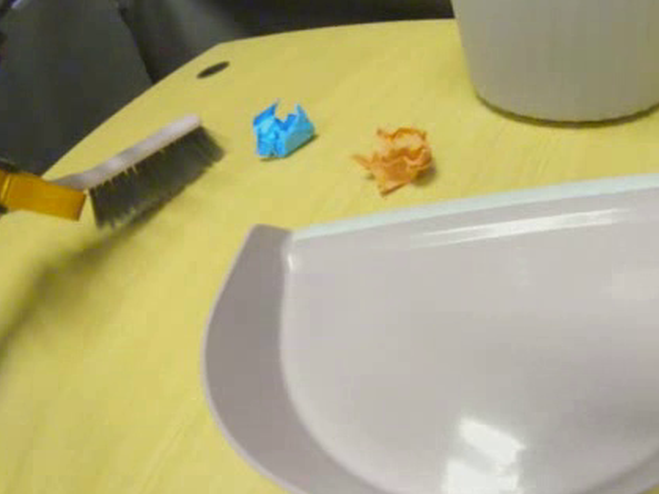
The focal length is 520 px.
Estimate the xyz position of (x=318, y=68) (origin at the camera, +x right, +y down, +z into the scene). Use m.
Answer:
(-0.028, -0.263, 0.631)

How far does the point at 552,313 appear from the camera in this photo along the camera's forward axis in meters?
0.174

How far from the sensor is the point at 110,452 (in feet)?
0.920

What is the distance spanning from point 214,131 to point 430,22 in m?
0.361

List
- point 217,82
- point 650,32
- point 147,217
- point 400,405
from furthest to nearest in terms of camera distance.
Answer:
point 217,82
point 147,217
point 650,32
point 400,405

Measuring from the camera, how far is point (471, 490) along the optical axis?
14.8 cm

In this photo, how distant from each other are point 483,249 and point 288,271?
9.3 cm

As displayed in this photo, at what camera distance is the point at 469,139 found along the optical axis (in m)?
0.401

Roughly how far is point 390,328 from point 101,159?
1.948 ft

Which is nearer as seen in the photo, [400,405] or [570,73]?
[400,405]

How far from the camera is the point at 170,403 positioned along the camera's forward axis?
0.293 metres

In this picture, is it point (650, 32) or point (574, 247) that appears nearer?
point (574, 247)

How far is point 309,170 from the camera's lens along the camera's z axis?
0.437 meters

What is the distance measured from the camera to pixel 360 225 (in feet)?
0.753

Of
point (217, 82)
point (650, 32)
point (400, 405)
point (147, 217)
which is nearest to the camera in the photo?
point (400, 405)

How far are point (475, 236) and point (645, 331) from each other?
0.084 m

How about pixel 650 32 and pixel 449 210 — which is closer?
pixel 449 210

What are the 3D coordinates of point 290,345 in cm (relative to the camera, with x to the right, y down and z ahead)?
(-1.8, 4.7, 21.7)

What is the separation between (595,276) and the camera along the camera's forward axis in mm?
173

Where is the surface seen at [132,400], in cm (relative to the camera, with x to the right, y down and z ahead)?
(-13.8, 10.7, 30.6)

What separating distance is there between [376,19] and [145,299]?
25.14 inches

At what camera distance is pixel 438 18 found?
0.699m
